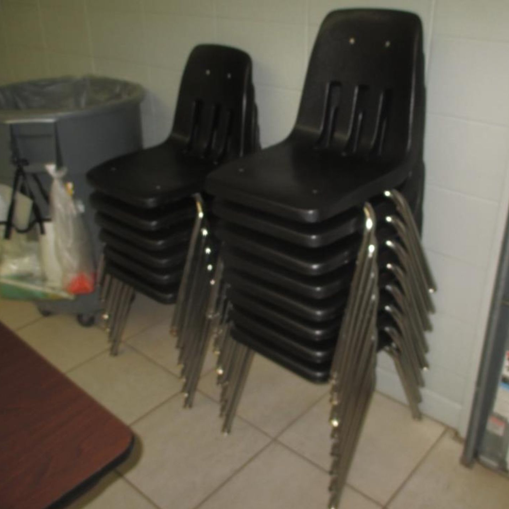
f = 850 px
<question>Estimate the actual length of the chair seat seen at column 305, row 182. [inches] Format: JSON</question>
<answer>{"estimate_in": 20.1}</answer>
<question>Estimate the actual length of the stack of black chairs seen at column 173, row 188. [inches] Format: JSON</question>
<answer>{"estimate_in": 37.2}</answer>
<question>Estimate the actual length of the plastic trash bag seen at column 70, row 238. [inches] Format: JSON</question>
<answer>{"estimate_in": 16.2}</answer>
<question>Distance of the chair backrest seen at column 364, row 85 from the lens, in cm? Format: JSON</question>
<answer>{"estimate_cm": 218.5}</answer>
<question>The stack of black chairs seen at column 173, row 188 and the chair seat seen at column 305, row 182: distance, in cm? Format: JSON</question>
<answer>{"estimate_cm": 45.0}</answer>
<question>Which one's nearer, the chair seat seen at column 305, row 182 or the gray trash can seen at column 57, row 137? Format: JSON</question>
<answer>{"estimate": "chair seat"}</answer>
